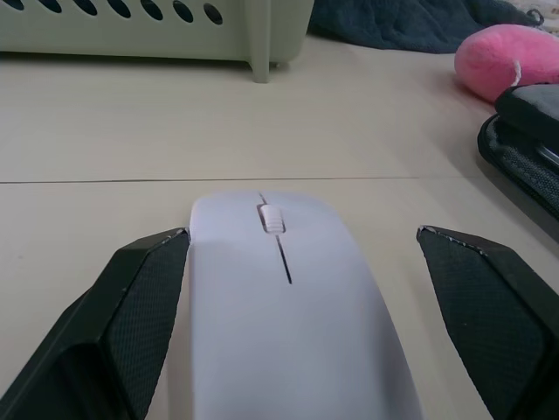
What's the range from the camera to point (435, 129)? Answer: about 23.1 centimetres
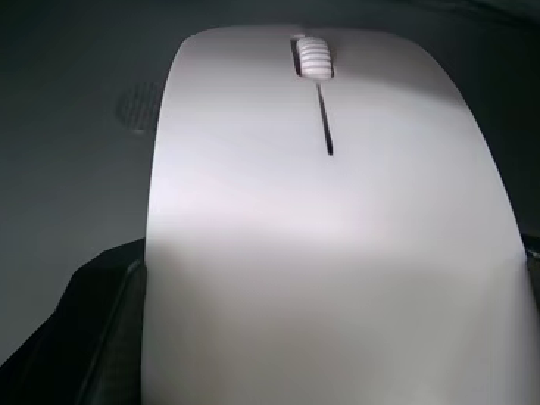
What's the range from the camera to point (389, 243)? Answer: about 8.0 centimetres
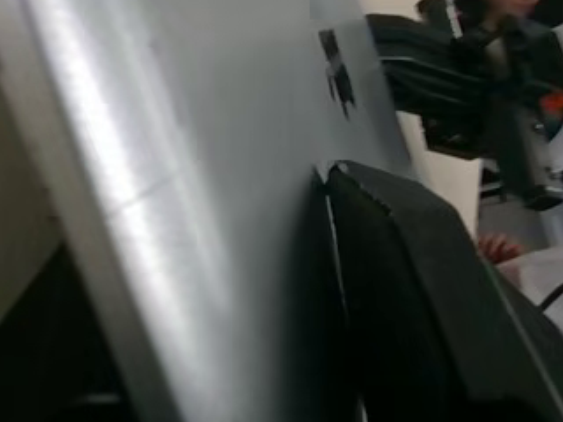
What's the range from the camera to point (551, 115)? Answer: about 27.4 centimetres
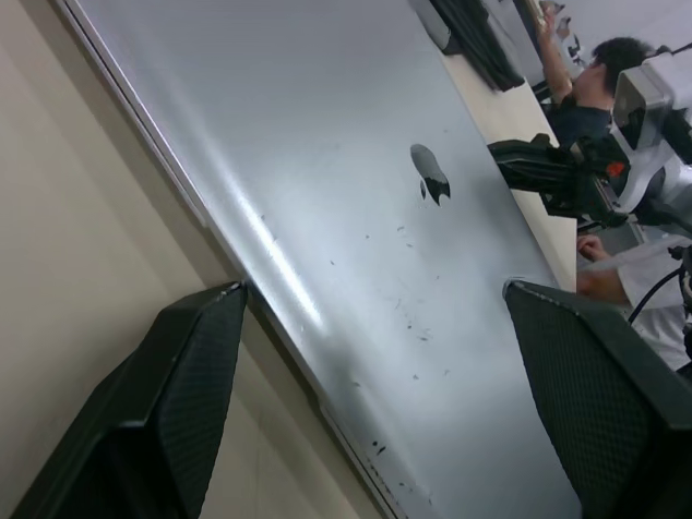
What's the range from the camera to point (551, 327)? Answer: about 8.1 centimetres
